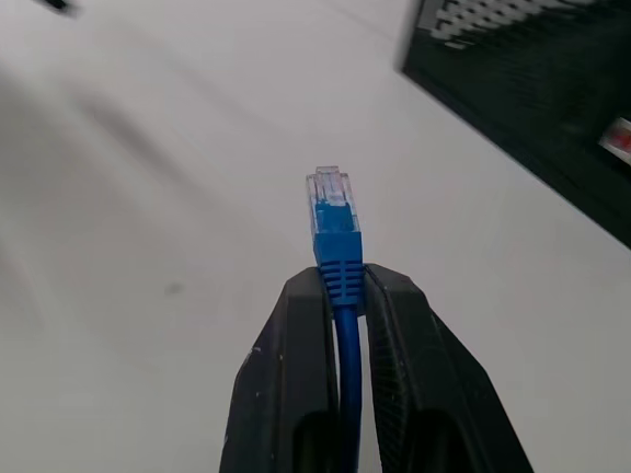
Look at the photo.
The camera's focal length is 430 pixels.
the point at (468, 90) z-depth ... 23.2 cm
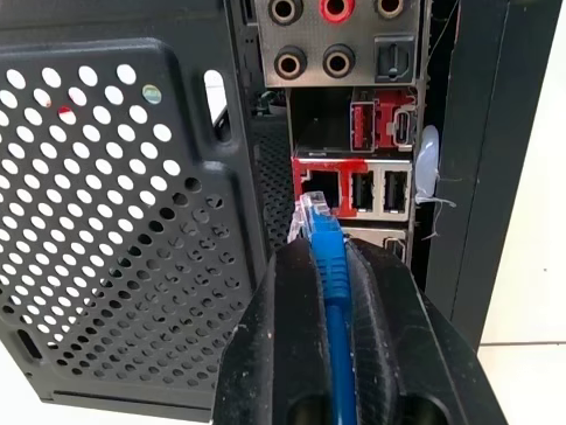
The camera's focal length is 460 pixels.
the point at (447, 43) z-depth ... 10.6 cm
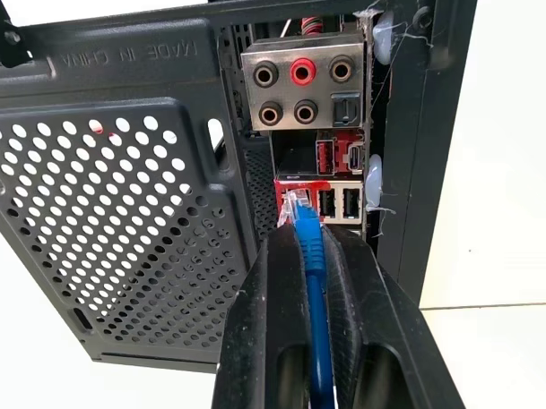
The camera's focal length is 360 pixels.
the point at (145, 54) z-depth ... 10.6 cm
